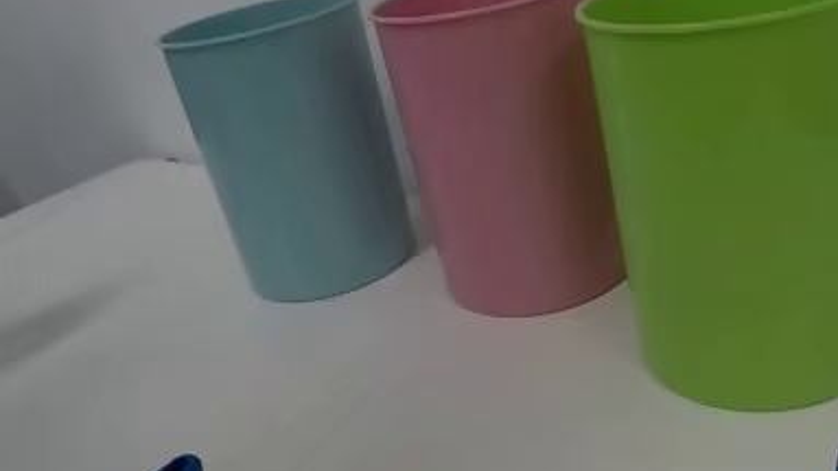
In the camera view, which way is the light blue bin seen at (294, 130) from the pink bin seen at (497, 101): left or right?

left

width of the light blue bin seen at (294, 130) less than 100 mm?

no

